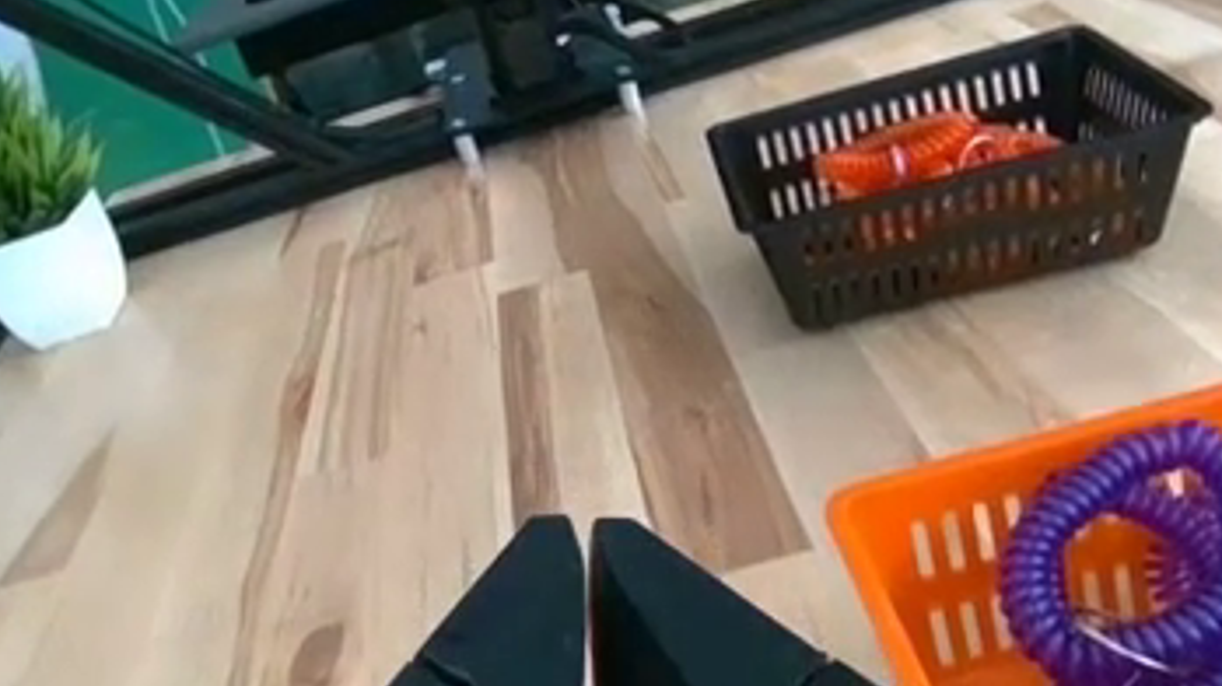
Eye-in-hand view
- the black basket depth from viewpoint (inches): 15.6
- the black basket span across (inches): 5.9
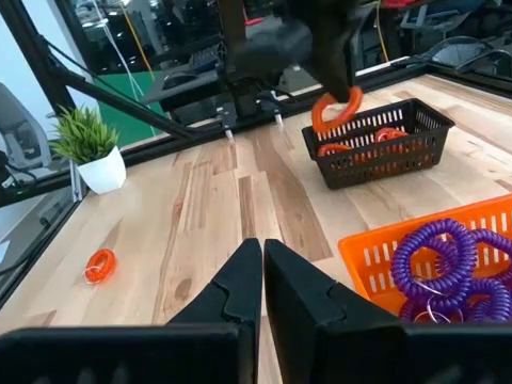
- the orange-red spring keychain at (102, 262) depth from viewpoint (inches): 17.5
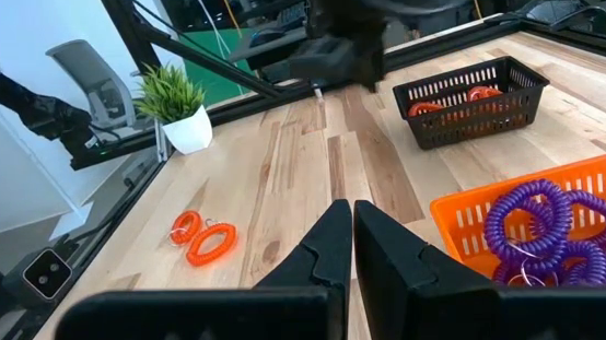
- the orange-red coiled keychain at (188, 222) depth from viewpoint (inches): 17.9
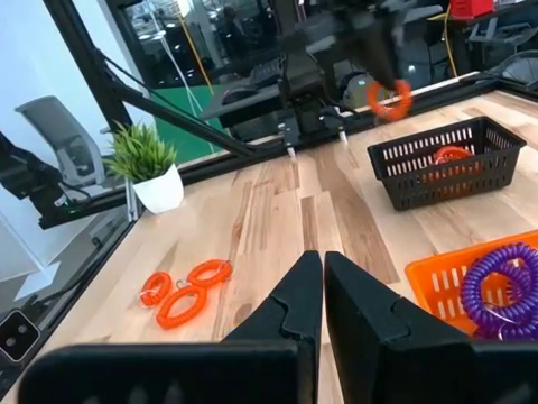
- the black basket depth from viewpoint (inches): 16.0
